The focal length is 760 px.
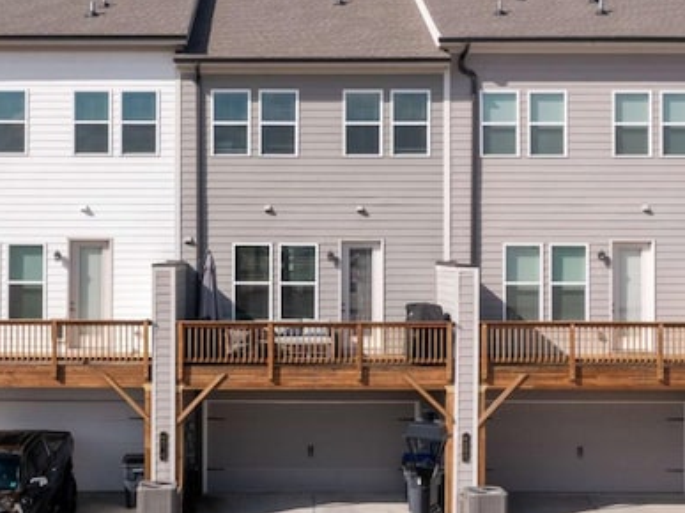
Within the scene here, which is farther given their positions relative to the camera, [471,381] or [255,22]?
[255,22]

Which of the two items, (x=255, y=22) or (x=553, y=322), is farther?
(x=255, y=22)

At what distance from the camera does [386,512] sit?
13562 mm

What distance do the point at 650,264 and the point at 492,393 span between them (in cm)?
407

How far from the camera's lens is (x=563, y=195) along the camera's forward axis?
47.7ft

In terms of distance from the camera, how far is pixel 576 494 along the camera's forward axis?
1462 centimetres

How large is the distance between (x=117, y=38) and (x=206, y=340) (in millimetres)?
5920

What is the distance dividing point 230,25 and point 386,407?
322 inches

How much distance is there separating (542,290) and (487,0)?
6121 millimetres

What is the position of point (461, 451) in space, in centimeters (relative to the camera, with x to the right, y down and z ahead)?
(194, 321, 1270)

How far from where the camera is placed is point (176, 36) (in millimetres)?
13821

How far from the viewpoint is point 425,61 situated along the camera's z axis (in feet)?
46.3

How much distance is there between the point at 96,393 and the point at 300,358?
13.8ft

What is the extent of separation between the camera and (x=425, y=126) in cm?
1444

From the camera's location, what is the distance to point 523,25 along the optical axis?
14.6m

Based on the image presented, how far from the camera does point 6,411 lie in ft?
45.6

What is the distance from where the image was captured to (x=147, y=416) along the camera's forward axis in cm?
1242

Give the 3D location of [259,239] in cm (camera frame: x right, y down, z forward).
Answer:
(-159, -32, 1429)

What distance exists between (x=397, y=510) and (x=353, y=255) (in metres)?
4.66

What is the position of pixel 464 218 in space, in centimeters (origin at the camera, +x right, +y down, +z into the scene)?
(229, -73, 1437)
